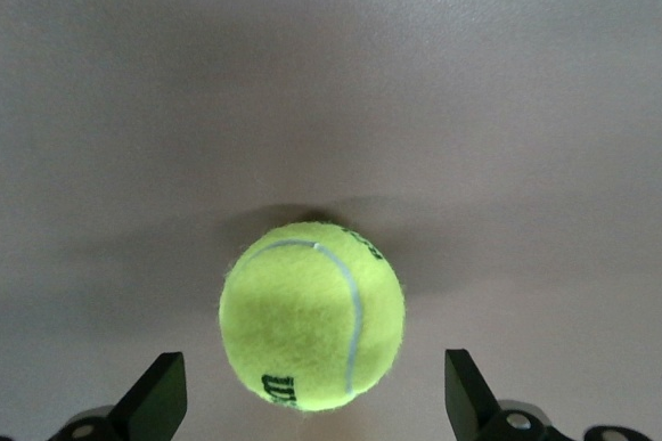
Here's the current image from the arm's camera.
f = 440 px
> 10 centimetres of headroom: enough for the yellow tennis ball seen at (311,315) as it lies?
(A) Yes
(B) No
(A) Yes
